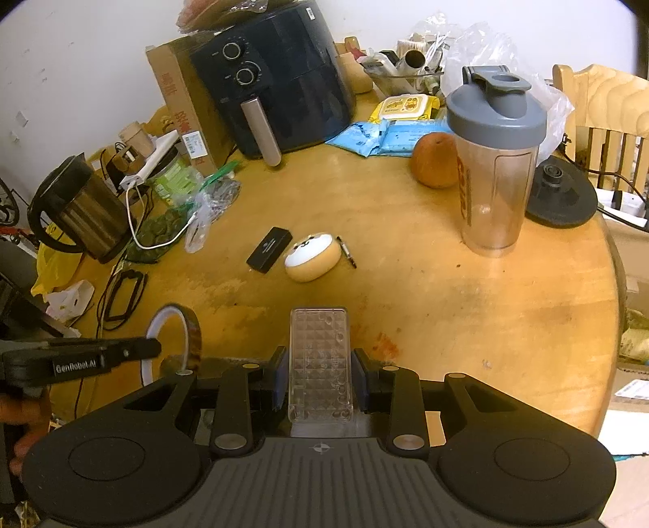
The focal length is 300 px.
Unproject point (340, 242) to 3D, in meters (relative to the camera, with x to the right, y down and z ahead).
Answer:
(0.023, -0.047, 0.360)

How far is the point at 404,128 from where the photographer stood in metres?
0.432

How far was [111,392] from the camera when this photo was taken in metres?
0.382

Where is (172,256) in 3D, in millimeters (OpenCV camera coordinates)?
(-273, -48, 514)

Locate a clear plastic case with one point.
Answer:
[319,365]

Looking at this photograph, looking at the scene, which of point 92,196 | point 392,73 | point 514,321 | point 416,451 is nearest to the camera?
point 416,451

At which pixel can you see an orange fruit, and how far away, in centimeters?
[433, 160], 35.2 centimeters

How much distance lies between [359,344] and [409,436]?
0.251 metres

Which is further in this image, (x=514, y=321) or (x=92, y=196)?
(x=92, y=196)

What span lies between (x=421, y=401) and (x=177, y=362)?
26.7 cm

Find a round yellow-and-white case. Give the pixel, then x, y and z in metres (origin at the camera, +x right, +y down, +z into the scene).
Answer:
(312,261), at (-0.008, -0.023, 0.339)

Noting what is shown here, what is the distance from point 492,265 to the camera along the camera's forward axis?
0.987ft

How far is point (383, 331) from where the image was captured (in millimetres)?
305

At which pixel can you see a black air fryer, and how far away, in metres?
(276,76), 0.431 metres

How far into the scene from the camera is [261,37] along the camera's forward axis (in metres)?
0.370

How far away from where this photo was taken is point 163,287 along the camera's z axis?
473 mm

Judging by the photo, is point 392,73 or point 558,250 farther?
point 392,73

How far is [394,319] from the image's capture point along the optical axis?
309 mm

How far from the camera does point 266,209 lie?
49.0cm

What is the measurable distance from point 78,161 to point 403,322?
73.5 cm

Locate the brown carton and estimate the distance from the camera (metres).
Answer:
[179, 101], 0.464 metres

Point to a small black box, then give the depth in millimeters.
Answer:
[270,250], 406 millimeters

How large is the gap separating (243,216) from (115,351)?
36.3cm
